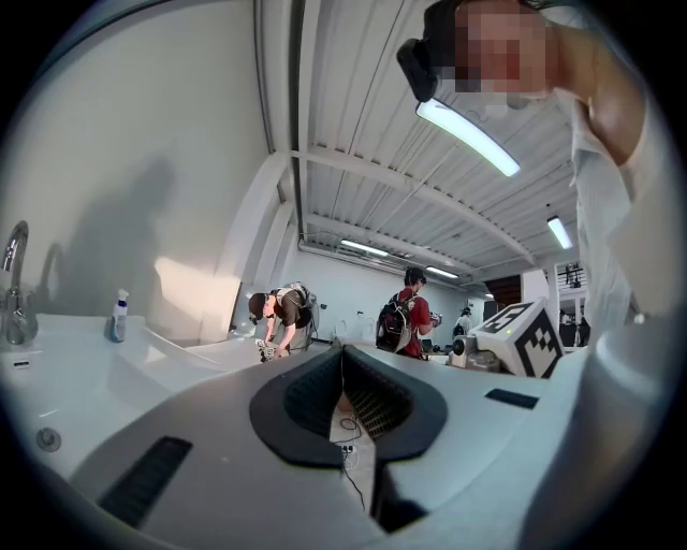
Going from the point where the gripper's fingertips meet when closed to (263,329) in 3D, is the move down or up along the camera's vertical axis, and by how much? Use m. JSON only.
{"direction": "down", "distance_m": 0.714}

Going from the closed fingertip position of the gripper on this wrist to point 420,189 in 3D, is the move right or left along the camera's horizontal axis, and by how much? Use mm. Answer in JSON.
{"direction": "right", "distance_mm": 996}

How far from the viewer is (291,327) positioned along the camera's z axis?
4.848 ft

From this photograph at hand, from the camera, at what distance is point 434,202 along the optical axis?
6.277ft

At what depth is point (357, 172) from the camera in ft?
5.826

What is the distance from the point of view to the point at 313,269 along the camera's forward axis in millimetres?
4286

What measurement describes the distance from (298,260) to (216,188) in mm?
3343

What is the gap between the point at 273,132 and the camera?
1272 millimetres

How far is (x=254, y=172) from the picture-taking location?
1.354 m

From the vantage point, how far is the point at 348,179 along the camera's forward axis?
7.154 ft

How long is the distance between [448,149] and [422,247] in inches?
97.97

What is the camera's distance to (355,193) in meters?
2.449

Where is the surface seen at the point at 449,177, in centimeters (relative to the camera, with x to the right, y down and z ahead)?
(136.1, -119.2, 165.2)

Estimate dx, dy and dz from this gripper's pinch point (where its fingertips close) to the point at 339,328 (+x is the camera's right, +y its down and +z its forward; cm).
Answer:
(-4.1, 142.2, 404.4)

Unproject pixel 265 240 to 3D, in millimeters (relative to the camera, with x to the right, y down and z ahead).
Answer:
(-1094, -470, 2217)

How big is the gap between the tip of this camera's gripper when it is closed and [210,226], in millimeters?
1341

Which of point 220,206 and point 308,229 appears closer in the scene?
point 220,206

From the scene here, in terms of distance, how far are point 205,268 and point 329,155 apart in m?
1.746

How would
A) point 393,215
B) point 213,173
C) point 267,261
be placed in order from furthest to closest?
1. point 393,215
2. point 267,261
3. point 213,173

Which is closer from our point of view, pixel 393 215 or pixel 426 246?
pixel 393 215

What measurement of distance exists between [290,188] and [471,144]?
218.0cm

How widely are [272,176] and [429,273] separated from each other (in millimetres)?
4313

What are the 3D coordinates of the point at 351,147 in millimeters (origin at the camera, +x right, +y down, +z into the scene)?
(125, -1468, 1635)

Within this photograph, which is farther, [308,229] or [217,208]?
[308,229]

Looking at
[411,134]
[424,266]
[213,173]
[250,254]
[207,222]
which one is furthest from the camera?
[424,266]

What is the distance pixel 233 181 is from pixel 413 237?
10.811ft

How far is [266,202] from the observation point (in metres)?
1.509
